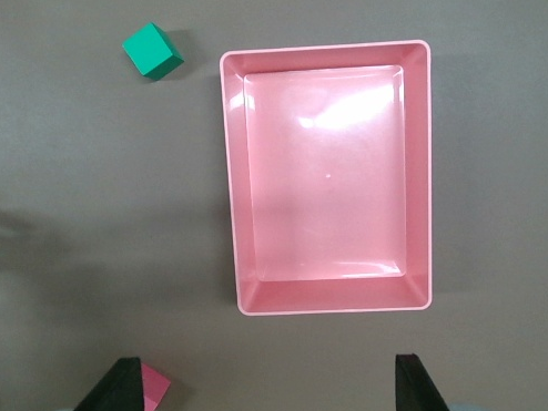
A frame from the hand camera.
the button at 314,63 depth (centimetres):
button not visible
